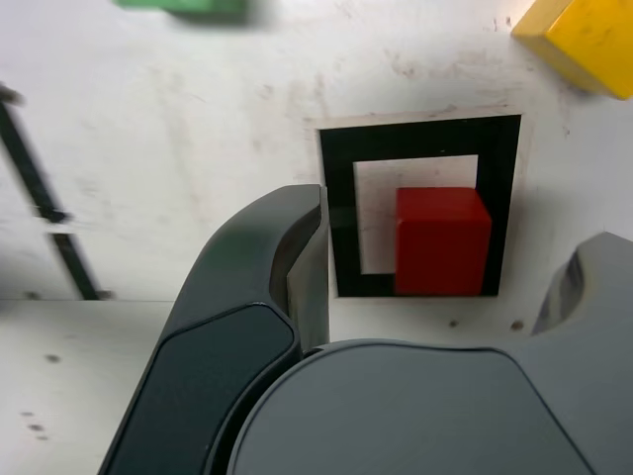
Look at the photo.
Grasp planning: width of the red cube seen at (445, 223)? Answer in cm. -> 4.0cm
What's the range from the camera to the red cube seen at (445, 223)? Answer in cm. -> 16.9cm
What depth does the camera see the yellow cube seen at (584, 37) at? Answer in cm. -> 12.9cm
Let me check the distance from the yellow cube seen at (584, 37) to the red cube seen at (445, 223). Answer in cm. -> 8.0cm
